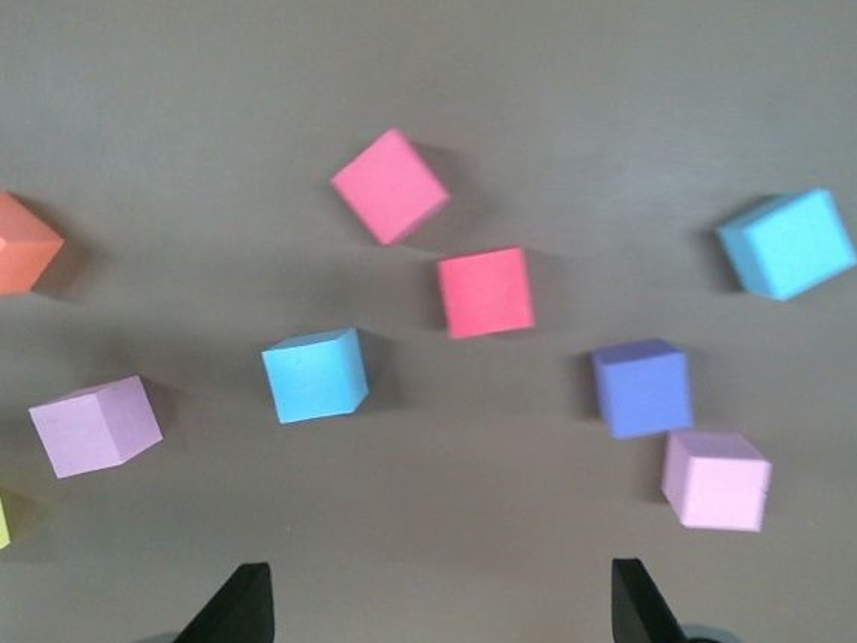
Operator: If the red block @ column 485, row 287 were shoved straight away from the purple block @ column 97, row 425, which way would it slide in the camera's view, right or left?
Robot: right
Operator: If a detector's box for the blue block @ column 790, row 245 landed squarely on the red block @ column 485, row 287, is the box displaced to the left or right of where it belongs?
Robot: left
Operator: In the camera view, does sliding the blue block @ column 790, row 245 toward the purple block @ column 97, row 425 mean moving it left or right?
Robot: left
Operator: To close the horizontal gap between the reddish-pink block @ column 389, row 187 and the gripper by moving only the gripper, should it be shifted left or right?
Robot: left
